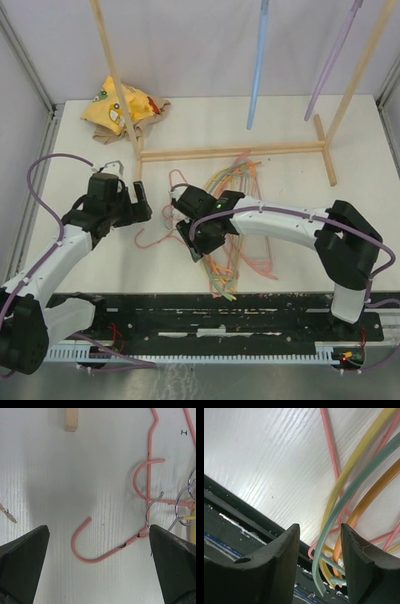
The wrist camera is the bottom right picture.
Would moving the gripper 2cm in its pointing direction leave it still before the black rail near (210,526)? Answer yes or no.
Yes
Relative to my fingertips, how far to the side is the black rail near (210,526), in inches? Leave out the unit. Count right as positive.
-6.4
